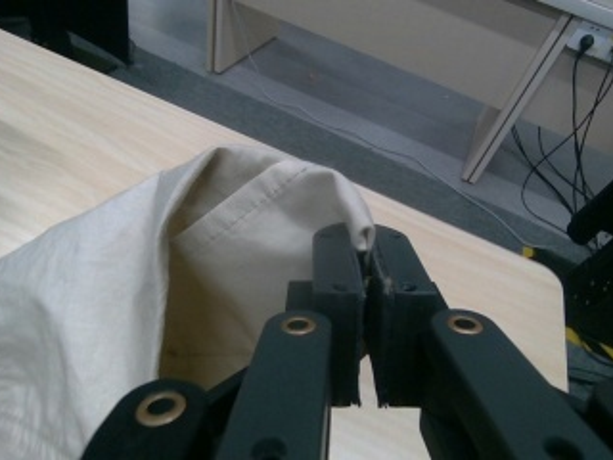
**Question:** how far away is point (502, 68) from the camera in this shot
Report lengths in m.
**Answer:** 1.39 meters

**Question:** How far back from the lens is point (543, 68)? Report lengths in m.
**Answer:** 1.33 meters

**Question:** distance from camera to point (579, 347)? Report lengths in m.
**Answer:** 1.25 meters

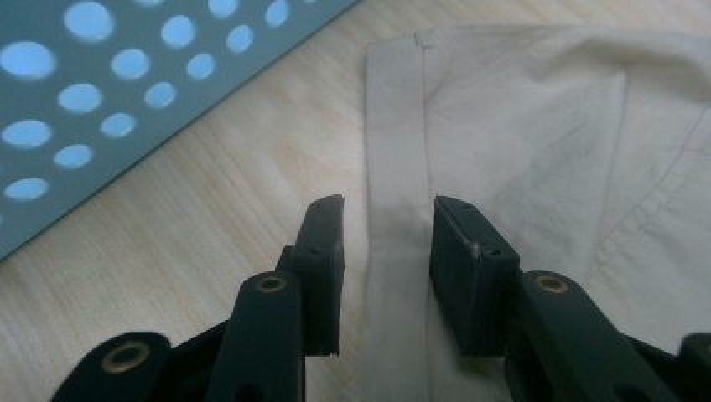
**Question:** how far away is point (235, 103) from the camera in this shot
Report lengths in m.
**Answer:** 0.13 meters

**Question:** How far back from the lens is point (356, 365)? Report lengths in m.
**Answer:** 0.09 meters

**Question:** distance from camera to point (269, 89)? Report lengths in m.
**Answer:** 0.14 meters

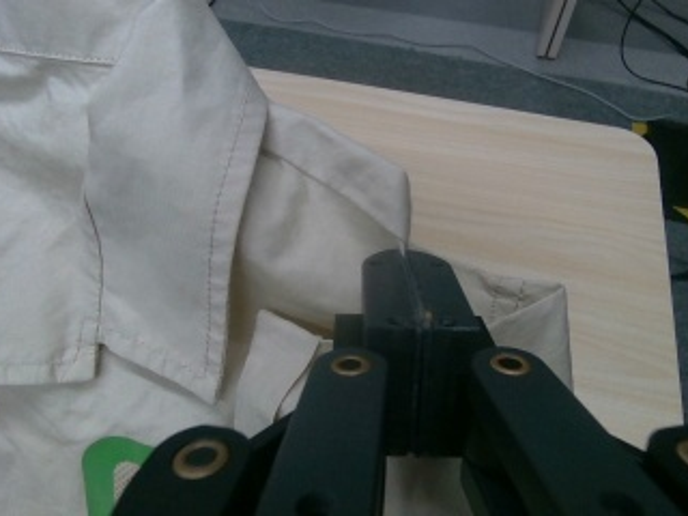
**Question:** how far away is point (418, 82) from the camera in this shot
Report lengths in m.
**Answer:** 1.44 meters

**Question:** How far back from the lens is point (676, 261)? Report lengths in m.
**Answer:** 1.04 meters

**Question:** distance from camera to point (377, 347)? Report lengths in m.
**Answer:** 0.08 meters

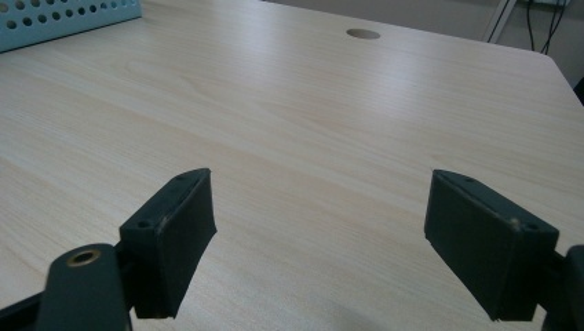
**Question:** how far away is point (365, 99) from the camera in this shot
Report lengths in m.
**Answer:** 0.27 meters

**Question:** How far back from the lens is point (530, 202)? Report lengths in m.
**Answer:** 0.18 meters

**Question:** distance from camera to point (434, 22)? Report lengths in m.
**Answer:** 1.45 meters

